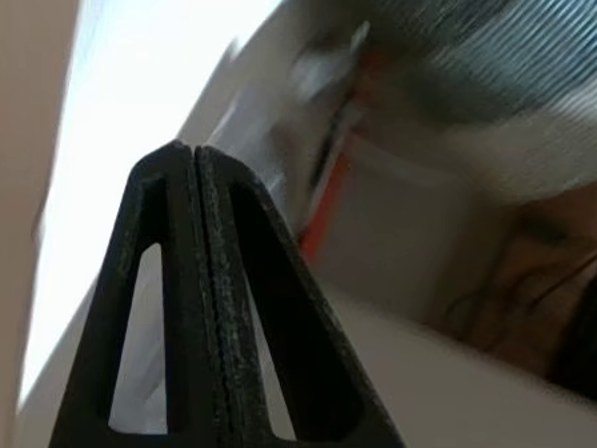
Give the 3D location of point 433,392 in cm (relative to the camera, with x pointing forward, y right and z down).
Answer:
(113.8, 16.1, 21.1)

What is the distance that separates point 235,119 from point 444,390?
0.50 m

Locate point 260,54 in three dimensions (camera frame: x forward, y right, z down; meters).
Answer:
(0.819, -0.038, -0.159)

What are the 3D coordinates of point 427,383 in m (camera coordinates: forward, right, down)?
(1.142, 0.153, 0.200)

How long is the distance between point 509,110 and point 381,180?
323 millimetres

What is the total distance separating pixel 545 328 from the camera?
1226mm

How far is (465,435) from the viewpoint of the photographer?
1.12m

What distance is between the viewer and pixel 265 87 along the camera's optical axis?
0.87 meters

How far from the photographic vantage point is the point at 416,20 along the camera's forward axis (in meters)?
0.86

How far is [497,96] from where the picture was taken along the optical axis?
913 millimetres

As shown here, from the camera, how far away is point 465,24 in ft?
2.78

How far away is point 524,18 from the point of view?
0.84 metres

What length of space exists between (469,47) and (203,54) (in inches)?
11.52

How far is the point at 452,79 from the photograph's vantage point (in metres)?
0.91

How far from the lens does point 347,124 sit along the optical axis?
47.34 inches
